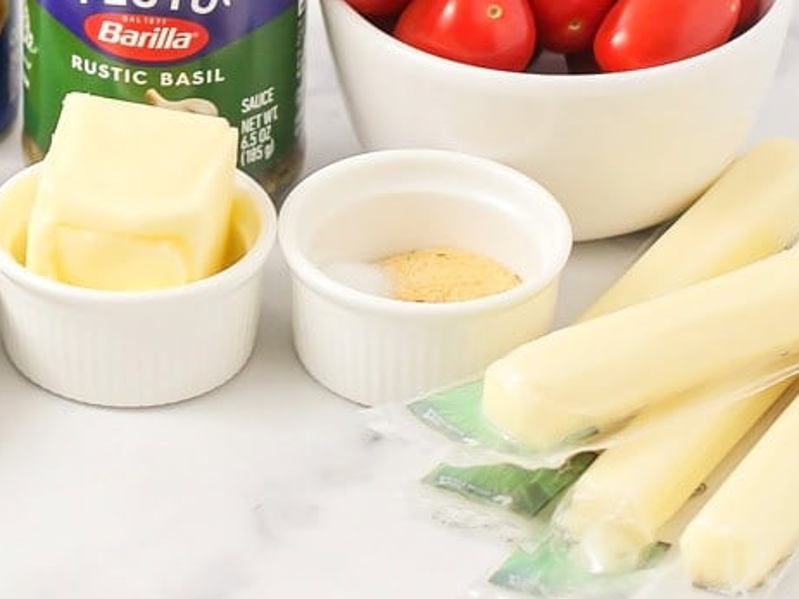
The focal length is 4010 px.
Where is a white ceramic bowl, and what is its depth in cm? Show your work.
Position in the image: (573, 116)
Endpoints: (346, 100), (760, 109)
Size in the image = sqrt((760 - 346)**2 + (109 - 100)**2) = 414 px
True size ~ 9.3 cm
Depth = focal length * true size / size in the image = 4010 * 9.3 / 414 = 90.1 cm
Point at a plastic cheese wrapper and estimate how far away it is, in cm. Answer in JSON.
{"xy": [703, 342], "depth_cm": 83.3}
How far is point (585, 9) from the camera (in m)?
0.902
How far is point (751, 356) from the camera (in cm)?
83.8
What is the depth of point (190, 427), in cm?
86.6
